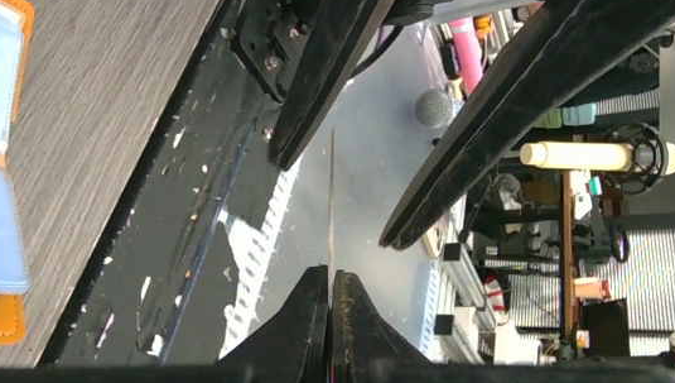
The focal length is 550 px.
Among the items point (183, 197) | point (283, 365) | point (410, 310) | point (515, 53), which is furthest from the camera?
point (410, 310)

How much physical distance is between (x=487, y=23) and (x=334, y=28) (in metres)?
1.027

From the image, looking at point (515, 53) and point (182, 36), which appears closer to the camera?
point (515, 53)

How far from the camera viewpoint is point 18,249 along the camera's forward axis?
7.95 inches

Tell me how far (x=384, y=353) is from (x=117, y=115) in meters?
0.258

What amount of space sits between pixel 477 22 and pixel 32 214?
3.007 feet

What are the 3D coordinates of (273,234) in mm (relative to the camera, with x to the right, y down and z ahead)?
(-49, 33, 416)

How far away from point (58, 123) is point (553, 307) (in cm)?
312.9

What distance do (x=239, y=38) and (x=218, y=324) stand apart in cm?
19.7

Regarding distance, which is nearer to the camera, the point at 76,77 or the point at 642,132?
the point at 76,77

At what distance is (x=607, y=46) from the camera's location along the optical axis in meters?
0.095

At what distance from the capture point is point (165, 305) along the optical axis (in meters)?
0.316

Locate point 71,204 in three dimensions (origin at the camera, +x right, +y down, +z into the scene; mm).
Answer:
(-131, 6, 267)

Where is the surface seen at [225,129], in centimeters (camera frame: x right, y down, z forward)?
(-7.8, -4.3, 37.8)

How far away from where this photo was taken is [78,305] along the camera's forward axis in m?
0.266

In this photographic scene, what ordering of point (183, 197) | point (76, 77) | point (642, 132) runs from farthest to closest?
1. point (642, 132)
2. point (183, 197)
3. point (76, 77)

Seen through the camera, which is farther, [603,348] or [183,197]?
[603,348]

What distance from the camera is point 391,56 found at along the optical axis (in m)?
0.674

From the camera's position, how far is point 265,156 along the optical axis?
0.415 metres

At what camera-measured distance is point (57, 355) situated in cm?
25.3

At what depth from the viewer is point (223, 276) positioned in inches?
14.11

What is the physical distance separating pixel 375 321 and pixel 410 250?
589 mm

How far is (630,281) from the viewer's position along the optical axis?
4203 mm
